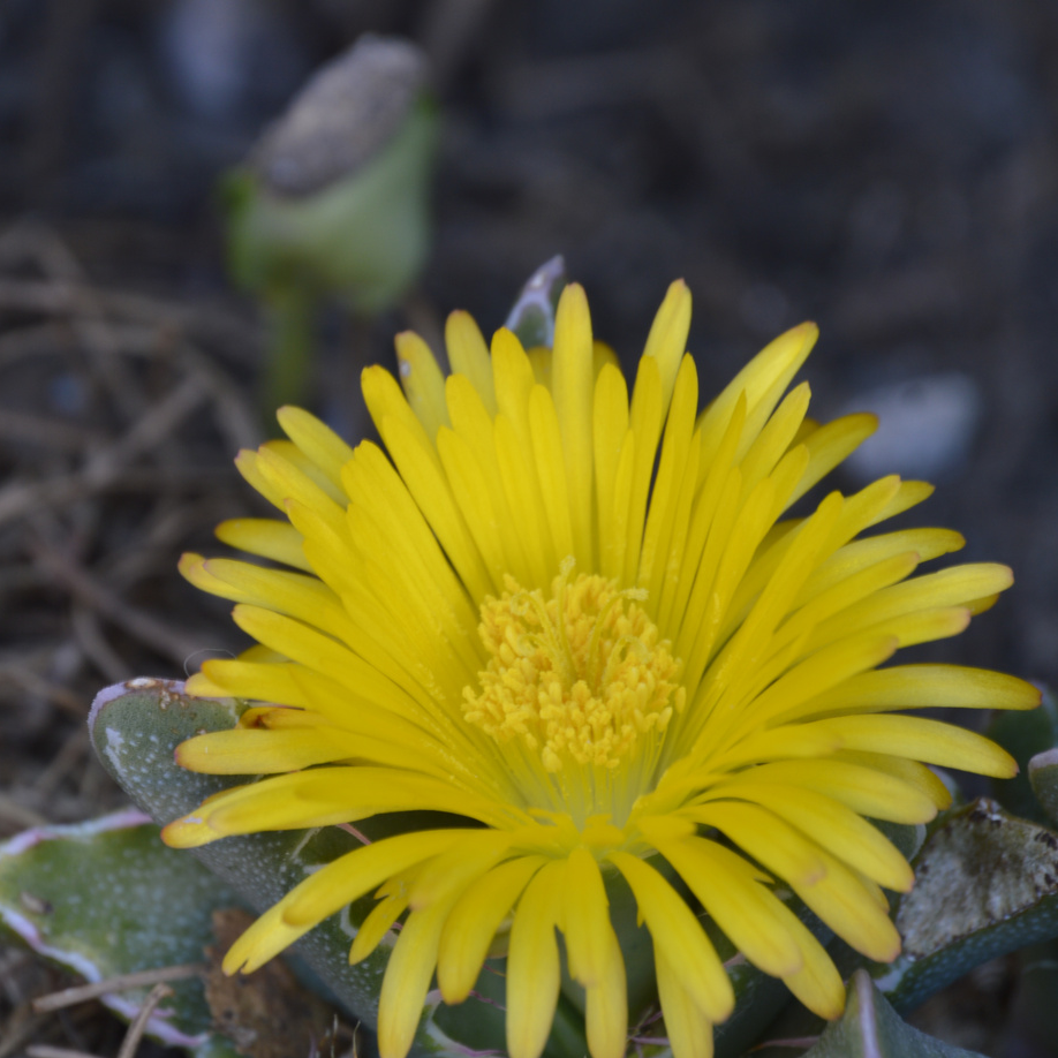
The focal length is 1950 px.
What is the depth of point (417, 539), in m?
0.12
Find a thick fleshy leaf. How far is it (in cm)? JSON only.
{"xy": [326, 947], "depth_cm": 11.3}
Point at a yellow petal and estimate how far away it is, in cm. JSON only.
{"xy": [596, 959], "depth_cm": 9.8}
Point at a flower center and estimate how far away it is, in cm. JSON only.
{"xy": [573, 671], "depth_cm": 12.0}
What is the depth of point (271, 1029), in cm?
12.2
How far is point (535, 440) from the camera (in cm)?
11.7
